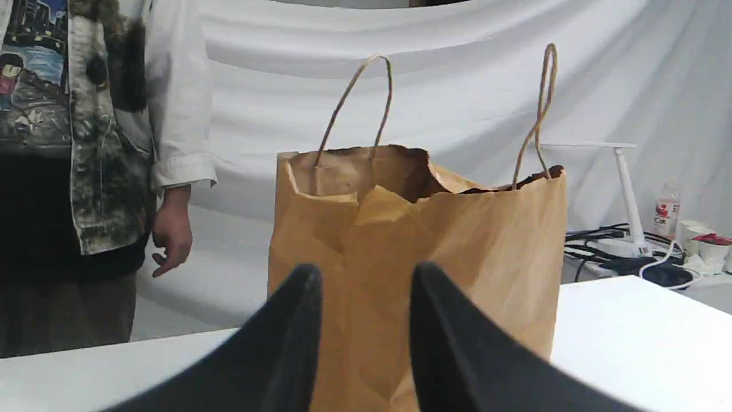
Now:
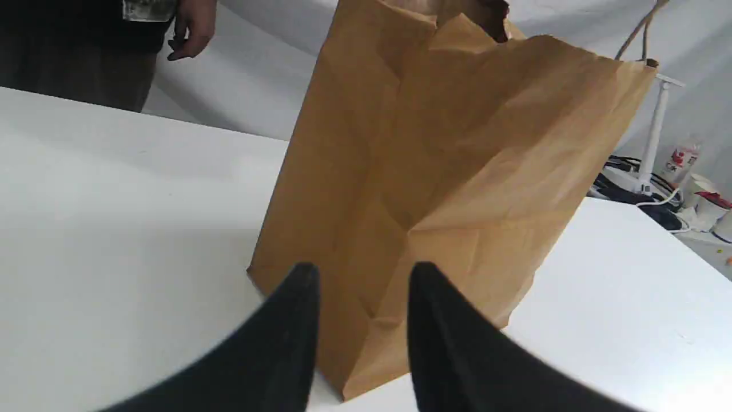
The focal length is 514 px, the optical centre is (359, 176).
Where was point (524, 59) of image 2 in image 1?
[433, 215]
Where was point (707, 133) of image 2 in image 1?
[678, 179]
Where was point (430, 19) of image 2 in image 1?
[351, 197]
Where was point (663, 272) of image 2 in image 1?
[681, 338]
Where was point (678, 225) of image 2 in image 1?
[689, 277]
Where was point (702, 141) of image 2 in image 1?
[677, 187]
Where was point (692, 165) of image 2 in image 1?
[678, 213]
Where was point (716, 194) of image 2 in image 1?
[712, 235]
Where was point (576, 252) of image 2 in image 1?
[589, 346]
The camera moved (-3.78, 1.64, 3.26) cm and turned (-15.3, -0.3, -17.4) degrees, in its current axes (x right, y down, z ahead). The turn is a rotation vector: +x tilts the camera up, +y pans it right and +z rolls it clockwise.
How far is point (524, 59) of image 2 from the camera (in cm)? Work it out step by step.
Same point in image 1: (433, 215)
Lens distortion: small
Without the rotation = (433, 215) rotated by (15.3, 0.3, 17.4) degrees = (442, 100)
Disparity in x = 442 - 524 = -82 px
Pixels from centre = 442 - 359 = 83 px
Depth = (focal length * move right - pixels from centre * move ahead) / disparity = (514 * (-3.78) - 83 * 3.26) / (-82) = (-1942.92 - 270.58) / (-82) = -2213.5 / (-82) = 27.0 cm
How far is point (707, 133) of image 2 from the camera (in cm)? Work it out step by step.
Same point in image 1: (678, 179)
Lens distortion: small
Without the rotation = (678, 179) rotated by (15.3, 0.3, 17.4) degrees = (690, 140)
Disparity in x = 690 - 707 = -17 px
Pixels from centre = 690 - 359 = 331 px
Depth = (focal length * move right - pixels from centre * move ahead) / disparity = (514 * (-3.78) - 331 * 3.26) / (-17) = (-1942.92 - 1079.06) / (-17) = -3021.98 / (-17) = 177.8 cm
